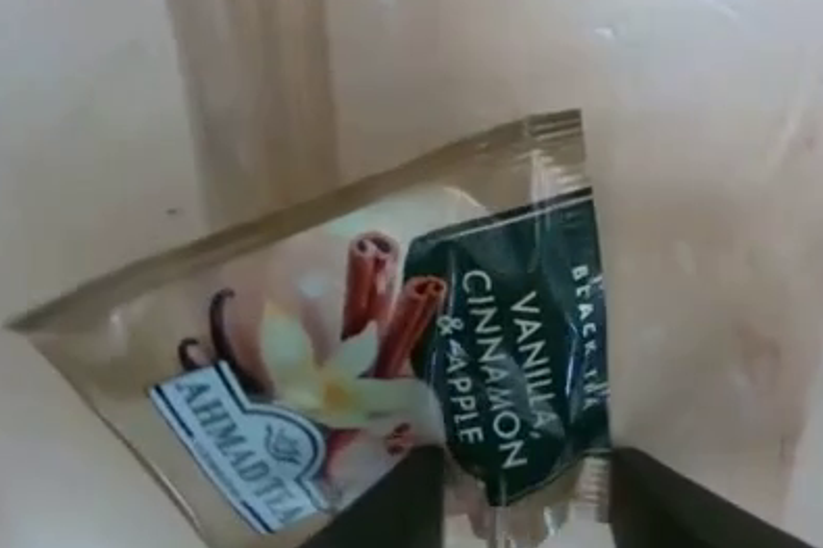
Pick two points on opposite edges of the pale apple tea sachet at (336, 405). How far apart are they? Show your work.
Real size: about 6.3 cm
Edge pixels: (155, 474), (605, 305)
Size in pixels = sqrt((605 - 155)^2 + (474 - 305)^2) = 481 px
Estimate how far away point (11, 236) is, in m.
0.084
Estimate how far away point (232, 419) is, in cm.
8.6
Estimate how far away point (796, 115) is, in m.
0.075
